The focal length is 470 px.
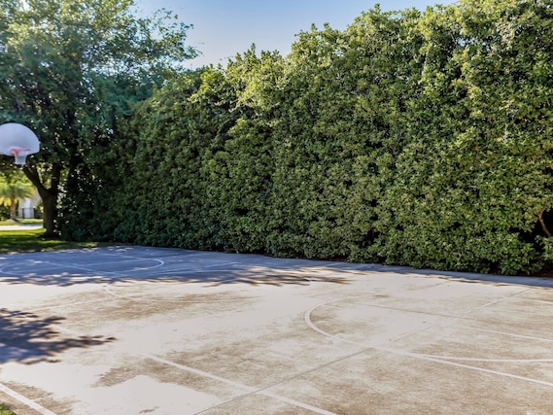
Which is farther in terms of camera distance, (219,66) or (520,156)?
(219,66)

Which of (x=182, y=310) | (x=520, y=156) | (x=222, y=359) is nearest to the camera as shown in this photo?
(x=222, y=359)

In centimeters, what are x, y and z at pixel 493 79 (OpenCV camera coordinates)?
(381, -225, 835)

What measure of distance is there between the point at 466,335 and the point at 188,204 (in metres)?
10.1

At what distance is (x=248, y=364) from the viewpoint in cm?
380

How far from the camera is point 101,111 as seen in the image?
50.2 feet

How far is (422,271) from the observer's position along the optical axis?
8989mm

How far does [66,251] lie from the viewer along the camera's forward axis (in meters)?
13.4

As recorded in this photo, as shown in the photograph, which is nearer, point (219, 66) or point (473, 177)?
point (473, 177)

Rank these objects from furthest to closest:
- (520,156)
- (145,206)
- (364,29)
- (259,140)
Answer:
1. (145,206)
2. (259,140)
3. (364,29)
4. (520,156)

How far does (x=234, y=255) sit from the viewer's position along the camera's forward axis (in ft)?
39.5

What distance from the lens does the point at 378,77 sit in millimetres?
9839

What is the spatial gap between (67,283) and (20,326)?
9.30ft

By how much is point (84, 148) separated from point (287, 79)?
27.7 ft

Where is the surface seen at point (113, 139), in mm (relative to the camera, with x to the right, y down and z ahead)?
(-5449, -2270, 15651)

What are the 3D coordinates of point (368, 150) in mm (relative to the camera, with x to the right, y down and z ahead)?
(1947, -1210, 9985)

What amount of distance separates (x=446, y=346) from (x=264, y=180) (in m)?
8.06

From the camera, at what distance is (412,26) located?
9.44m

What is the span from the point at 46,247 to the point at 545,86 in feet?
45.4

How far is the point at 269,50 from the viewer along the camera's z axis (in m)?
12.1

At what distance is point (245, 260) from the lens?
425 inches

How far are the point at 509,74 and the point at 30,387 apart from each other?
27.4ft

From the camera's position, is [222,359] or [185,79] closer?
[222,359]
